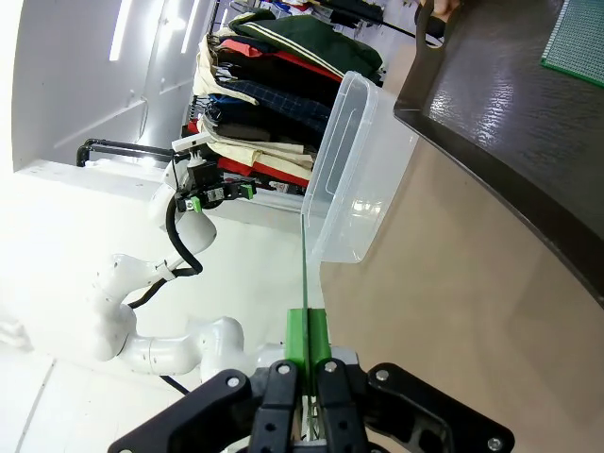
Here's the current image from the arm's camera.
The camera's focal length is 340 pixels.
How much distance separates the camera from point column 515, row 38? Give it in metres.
0.218 metres
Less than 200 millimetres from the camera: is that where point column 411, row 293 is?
No
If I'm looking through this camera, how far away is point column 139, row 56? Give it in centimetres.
302.8 centimetres
